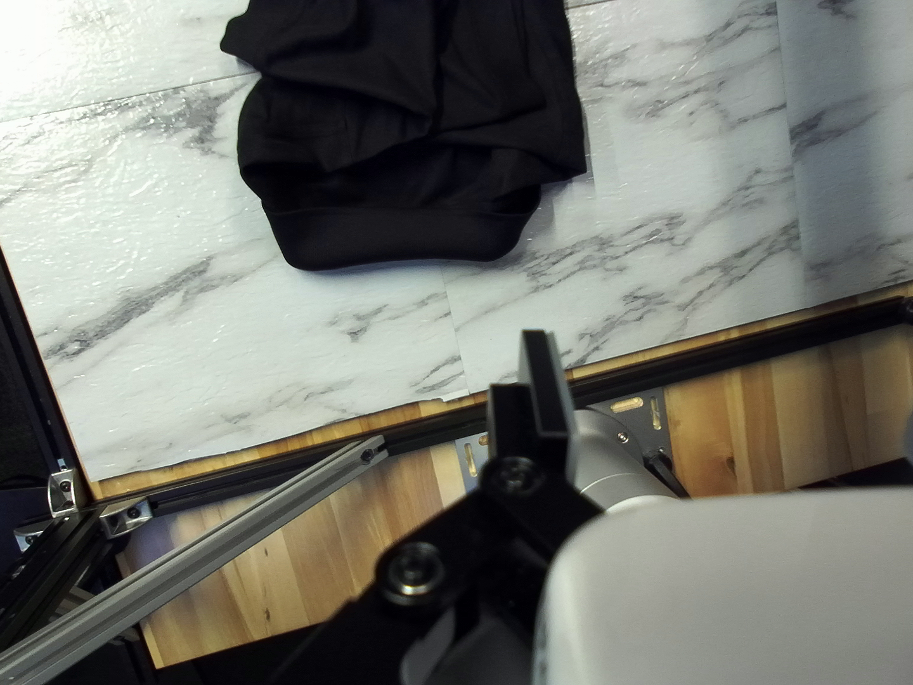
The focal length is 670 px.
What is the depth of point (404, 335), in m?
0.54
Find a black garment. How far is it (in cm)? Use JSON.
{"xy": [411, 115], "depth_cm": 48.0}
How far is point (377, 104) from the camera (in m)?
0.48
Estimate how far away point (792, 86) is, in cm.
54.7
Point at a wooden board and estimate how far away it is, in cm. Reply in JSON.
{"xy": [783, 422], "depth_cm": 61.1}
